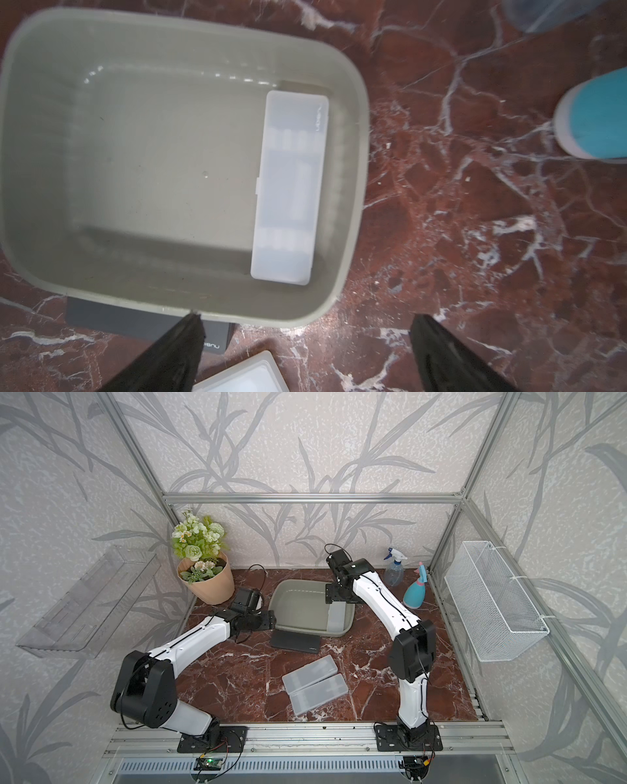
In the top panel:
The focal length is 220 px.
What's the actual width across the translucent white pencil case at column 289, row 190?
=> 2.8 inches
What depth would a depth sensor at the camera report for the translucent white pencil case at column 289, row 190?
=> 9.6 inches
